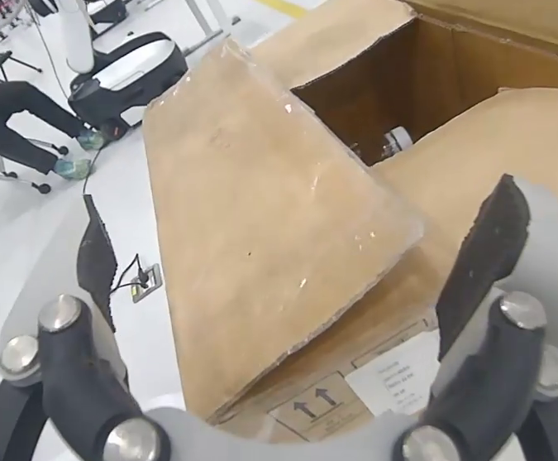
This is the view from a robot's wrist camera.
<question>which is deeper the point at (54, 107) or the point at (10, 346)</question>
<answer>The point at (54, 107), it's more distant.</answer>
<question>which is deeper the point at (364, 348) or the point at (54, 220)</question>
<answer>The point at (54, 220), it's more distant.</answer>
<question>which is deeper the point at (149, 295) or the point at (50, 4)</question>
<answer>The point at (50, 4), it's more distant.</answer>
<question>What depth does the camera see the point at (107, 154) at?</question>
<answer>Depth: 2.20 metres.</answer>
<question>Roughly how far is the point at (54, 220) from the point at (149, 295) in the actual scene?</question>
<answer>Straight line: 0.98 metres.</answer>
